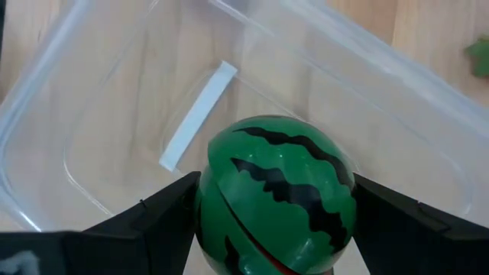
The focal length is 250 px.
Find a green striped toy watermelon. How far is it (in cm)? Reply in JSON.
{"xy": [276, 203], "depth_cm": 6.9}
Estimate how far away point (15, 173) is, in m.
0.18
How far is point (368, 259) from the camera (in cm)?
8.3
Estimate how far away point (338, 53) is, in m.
0.15
